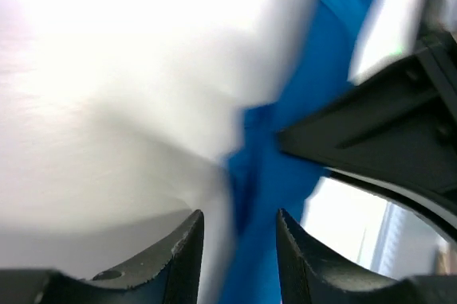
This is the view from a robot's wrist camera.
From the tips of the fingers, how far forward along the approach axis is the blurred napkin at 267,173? 26 millimeters
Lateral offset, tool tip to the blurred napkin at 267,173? 16 millimeters to the right
